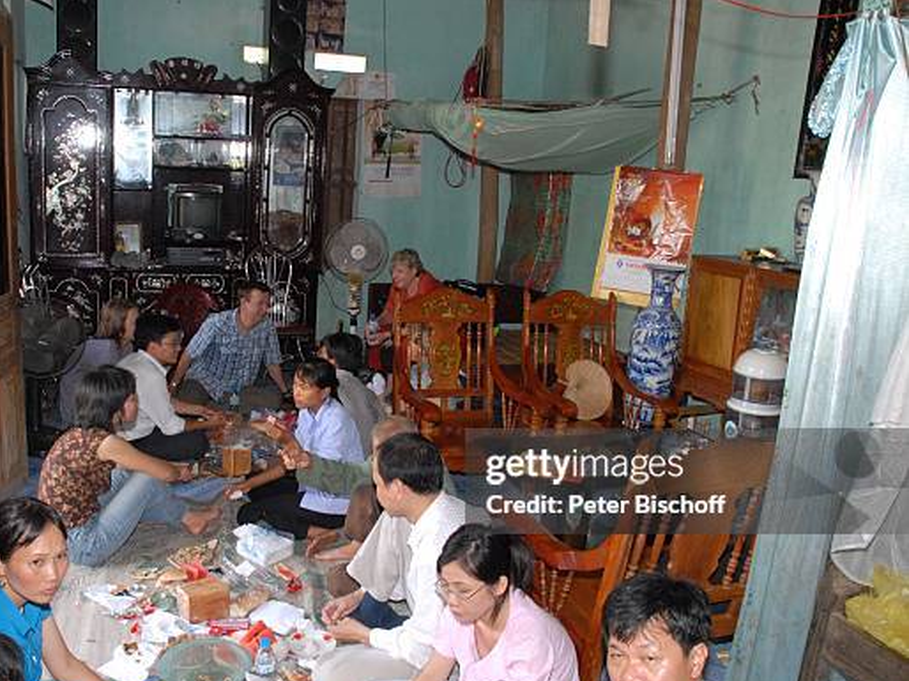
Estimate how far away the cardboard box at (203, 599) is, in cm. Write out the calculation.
Endpoints: (177, 598), (230, 598)
Actual span ≈ 20.4 cm
Apparent span = 230 − 177 = 53 px
Focal length ≈ 860 px
Depth = focal length × actual span / apparent span = 860 × 20.4 / 53 = 331.0 cm
